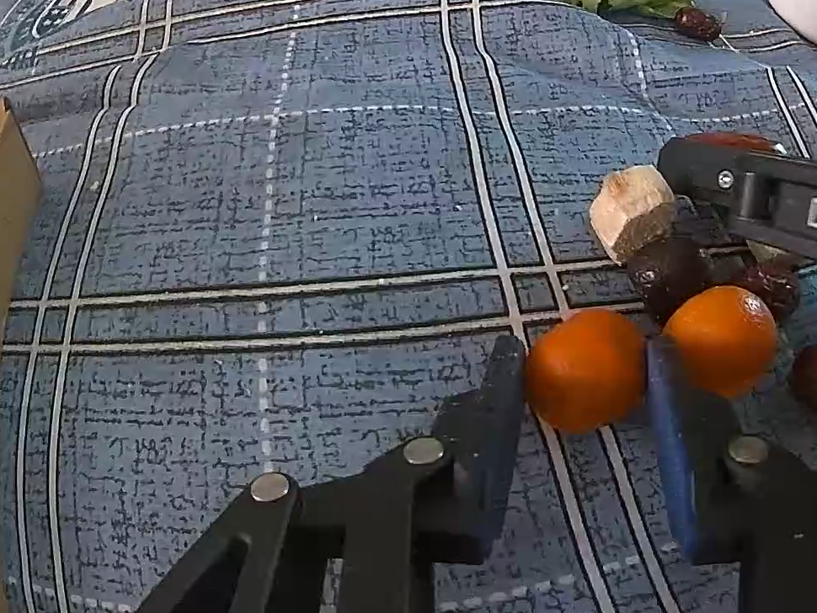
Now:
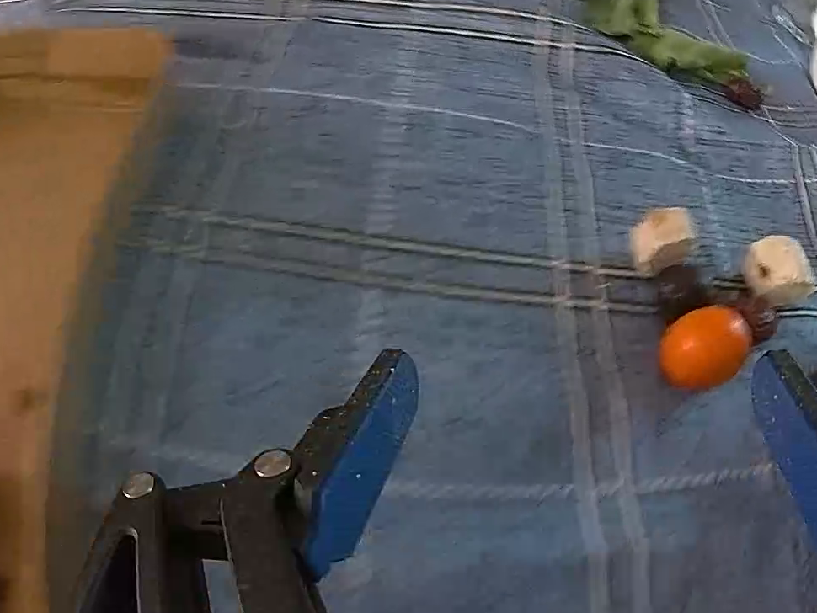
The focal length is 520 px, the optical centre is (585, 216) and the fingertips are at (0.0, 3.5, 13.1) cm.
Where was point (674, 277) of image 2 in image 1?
[655, 257]
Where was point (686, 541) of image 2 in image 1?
[740, 604]
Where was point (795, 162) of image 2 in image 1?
[773, 88]
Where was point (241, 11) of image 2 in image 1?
[108, 56]
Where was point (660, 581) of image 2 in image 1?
out of view
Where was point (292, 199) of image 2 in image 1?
[163, 258]
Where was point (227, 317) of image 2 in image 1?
[105, 424]
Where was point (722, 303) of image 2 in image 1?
[723, 278]
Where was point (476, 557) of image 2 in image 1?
out of view
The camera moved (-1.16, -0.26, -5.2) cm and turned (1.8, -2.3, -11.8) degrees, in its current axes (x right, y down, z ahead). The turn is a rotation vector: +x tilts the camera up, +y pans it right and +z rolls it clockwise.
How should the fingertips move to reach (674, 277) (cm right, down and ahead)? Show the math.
Same point in image 1: (655, 257)
Lens distortion: small
With the camera's turn undone = (655, 257) rotated by (-1.8, 2.3, 11.8) degrees = (665, 289)
Disparity in y = 289 - 277 = 12 px
Pixels from centre = 289 - 216 = 73 px
Depth = (focal length · move down - pixels from centre · move ahead) / disparity = (520 · (-0.26) - 73 · (-5.2)) / 12 = (-135.2 - (-379.6)) / 12 = 244.4 / 12 = 20.4 cm
Right of the camera = (x - centre x) · depth / focal length = (674 - 585) · 20.4 / 520 = 3.5 cm
Down from the camera = (y - centre y) · depth / focal length = (277 - 216) · 20.4 / 520 = 2.4 cm
Offset = (right, down, depth) - fingertips = (3.5, 2.4, 20.4) - (0.0, 3.5, 13.1) = (3.5, -1.1, 7.3) cm
Between the fingers? no
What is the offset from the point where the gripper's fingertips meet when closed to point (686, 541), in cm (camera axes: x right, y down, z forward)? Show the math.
Same point in image 1: (740, 604)
Lens distortion: too large to triangulate
Estimated depth ≈ 14.9 cm
Right of the camera ≈ 3.4 cm
Down from the camera ≈ 11.0 cm
Offset = (right, down, depth) - fingertips = (3.4, 11.0, 14.9) - (0.0, 3.5, 13.1) = (3.4, 7.5, 1.8) cm
Between the fingers? no
